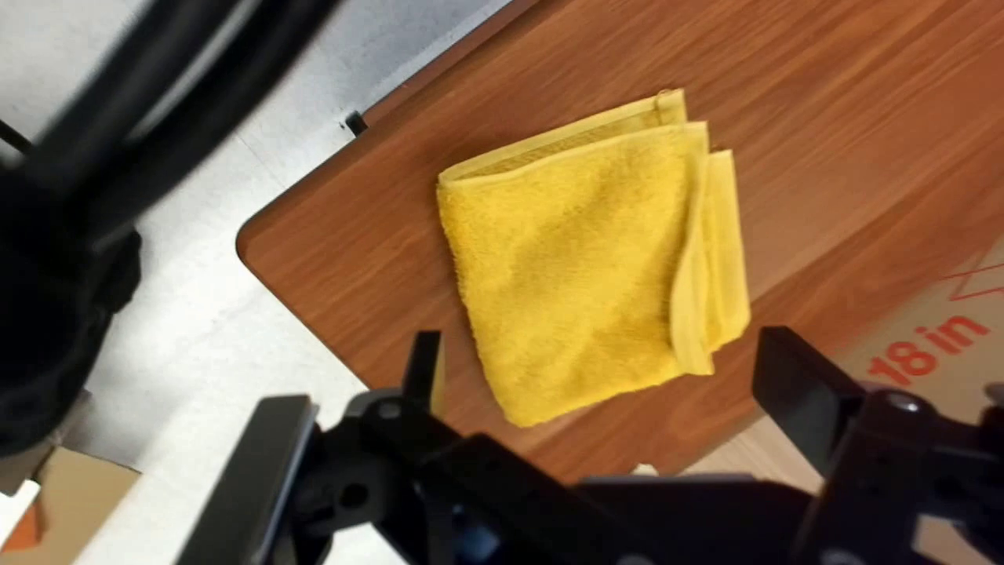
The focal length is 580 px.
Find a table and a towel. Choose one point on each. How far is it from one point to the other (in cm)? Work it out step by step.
Table: pixel (823, 103), depth ≈ 35.3 cm
Towel: pixel (580, 267), depth ≈ 34.3 cm
Difference in the image plane ≈ 18.2 cm
Depth difference = 35.3 - 34.3 = 1.0 cm
Straight-line distance = √(difference in the image plane² + depth difference²) = √(18.2² + 1.0²) = 18.2 cm
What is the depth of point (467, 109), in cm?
31.0
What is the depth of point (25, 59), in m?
0.88
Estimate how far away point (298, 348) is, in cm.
115.6
